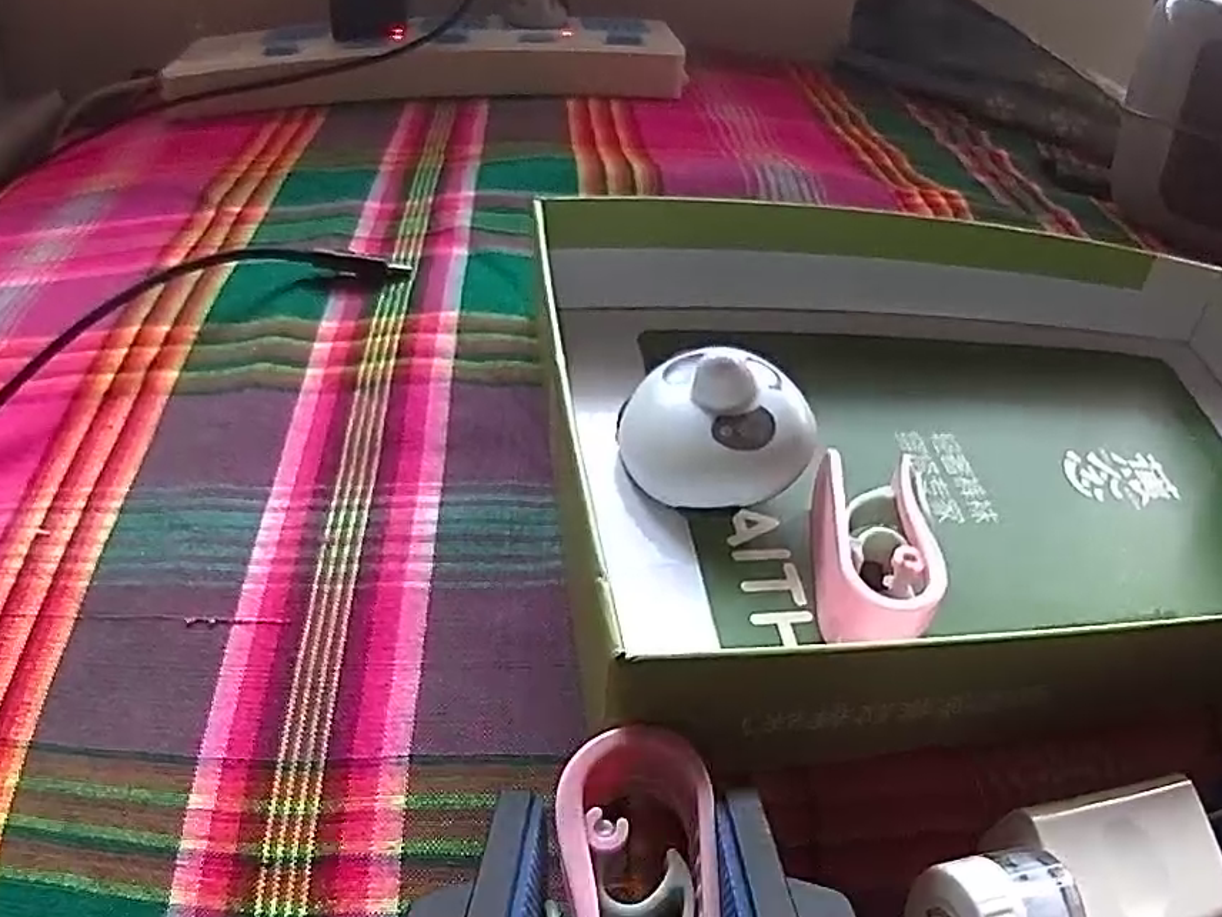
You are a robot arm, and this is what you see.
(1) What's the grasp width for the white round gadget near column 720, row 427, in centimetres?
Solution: 4.3
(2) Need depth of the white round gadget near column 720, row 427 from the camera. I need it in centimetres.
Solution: 18.0
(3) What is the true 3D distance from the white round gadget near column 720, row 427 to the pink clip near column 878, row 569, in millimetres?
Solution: 44
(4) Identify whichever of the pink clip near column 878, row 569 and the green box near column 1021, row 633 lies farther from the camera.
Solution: pink clip
